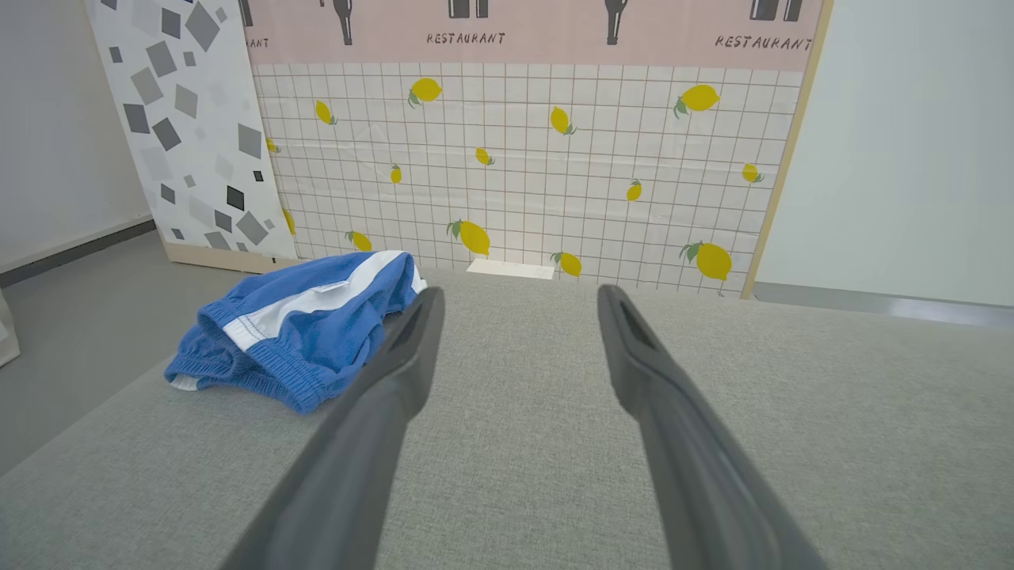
the garment near (283, 341)_width (meters) ... 0.18
